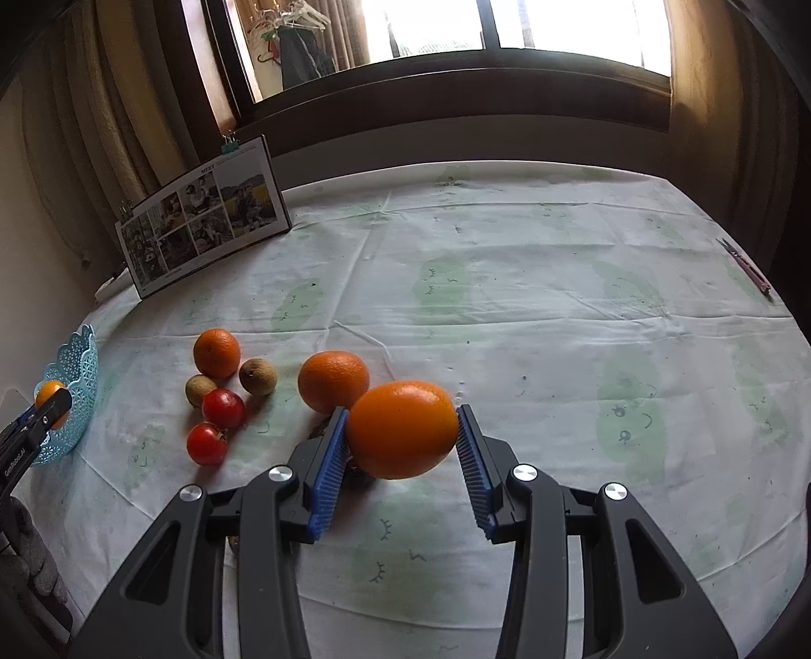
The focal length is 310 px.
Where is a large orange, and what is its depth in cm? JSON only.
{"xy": [401, 426], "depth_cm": 10.0}
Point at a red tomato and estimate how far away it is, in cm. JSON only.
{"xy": [223, 408], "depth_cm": 16.7}
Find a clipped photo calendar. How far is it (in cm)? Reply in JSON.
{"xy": [226, 204], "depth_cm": 35.0}
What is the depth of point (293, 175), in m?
0.693
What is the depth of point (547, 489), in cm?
6.8
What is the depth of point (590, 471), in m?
0.119
